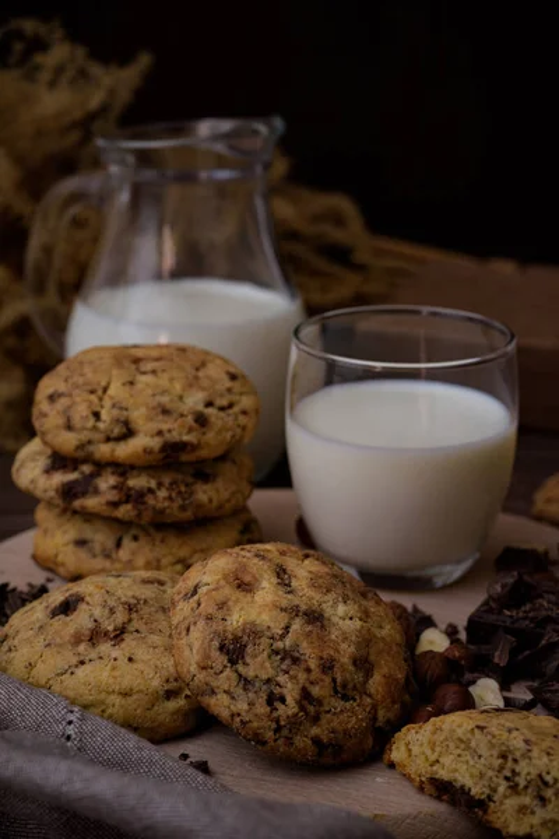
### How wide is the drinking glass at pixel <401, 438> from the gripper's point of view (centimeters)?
8.0 cm

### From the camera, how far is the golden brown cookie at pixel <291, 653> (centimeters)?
56.9 cm

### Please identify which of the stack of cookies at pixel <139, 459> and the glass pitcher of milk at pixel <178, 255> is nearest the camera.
the stack of cookies

